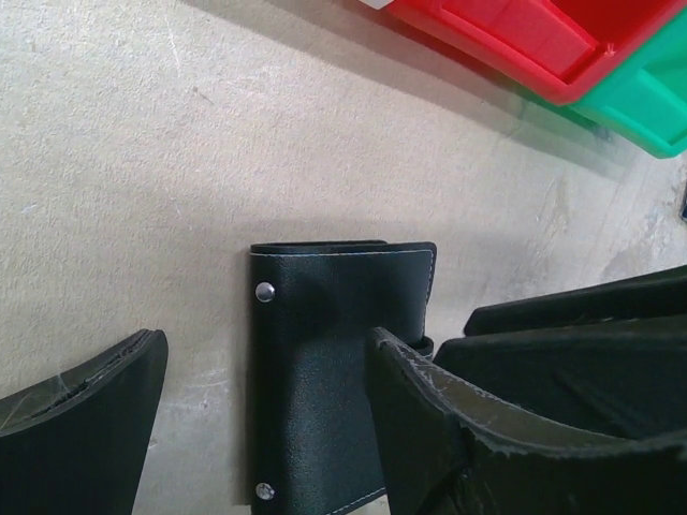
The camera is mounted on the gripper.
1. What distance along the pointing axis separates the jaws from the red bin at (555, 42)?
The red bin: 4.5 in.
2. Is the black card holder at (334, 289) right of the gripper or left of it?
Right, that's it.
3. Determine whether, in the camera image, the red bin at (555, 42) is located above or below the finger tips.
In the camera image, the red bin at (555, 42) is above the finger tips.
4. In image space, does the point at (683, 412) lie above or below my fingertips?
The point at (683, 412) appears below the fingertips in the photo.
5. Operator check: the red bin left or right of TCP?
Right, as far as I can tell.
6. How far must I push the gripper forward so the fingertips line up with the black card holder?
Close to 0.9 in.
